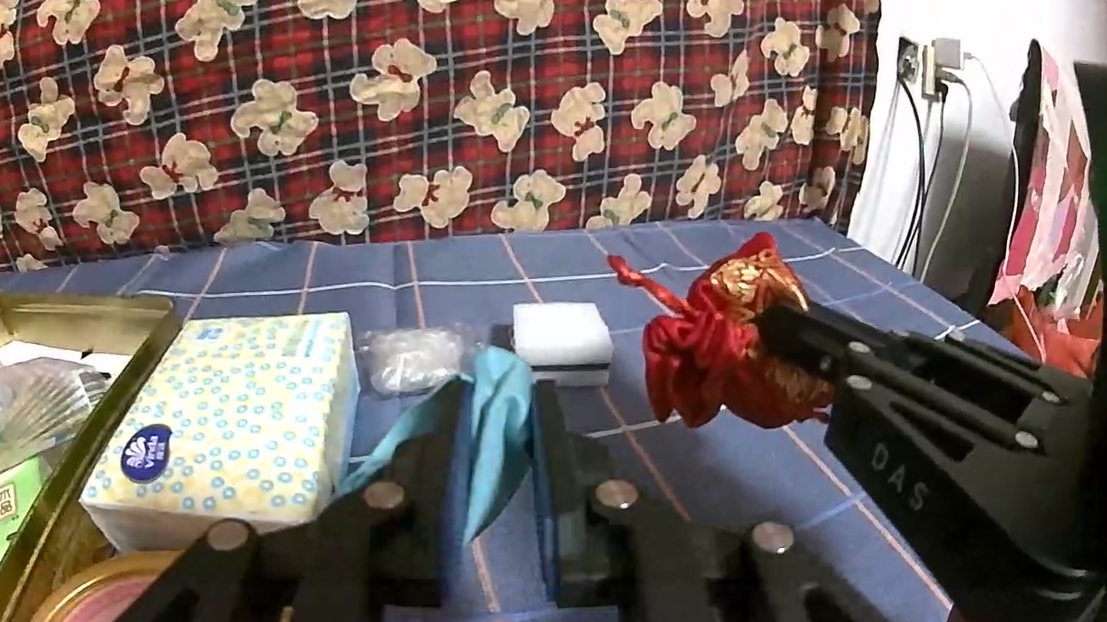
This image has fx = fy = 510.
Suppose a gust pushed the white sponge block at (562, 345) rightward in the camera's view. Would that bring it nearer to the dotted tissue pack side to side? No
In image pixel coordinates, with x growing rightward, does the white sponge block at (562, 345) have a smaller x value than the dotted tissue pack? No
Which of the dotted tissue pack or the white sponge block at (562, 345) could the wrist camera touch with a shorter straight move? The dotted tissue pack
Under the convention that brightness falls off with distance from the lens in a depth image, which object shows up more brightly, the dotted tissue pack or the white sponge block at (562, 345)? The dotted tissue pack
